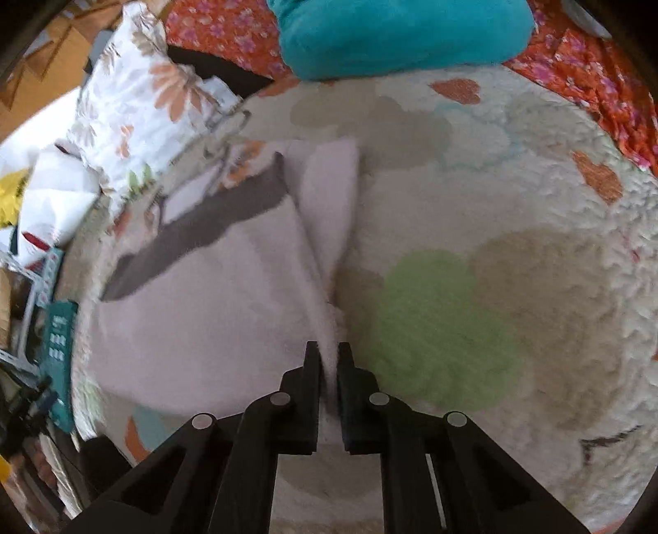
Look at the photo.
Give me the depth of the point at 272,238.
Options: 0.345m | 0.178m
0.178m
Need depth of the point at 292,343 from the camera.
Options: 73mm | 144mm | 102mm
144mm
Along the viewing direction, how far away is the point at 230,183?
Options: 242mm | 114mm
242mm
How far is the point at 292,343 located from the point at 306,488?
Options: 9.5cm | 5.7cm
9.5cm
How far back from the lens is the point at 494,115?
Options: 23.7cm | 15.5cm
15.5cm
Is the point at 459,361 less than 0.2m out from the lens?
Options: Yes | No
Yes
